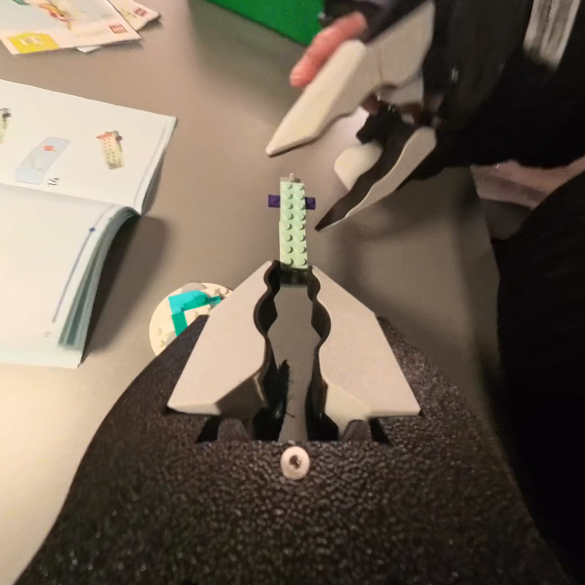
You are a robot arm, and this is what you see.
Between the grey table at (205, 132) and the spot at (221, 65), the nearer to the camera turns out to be the grey table at (205, 132).
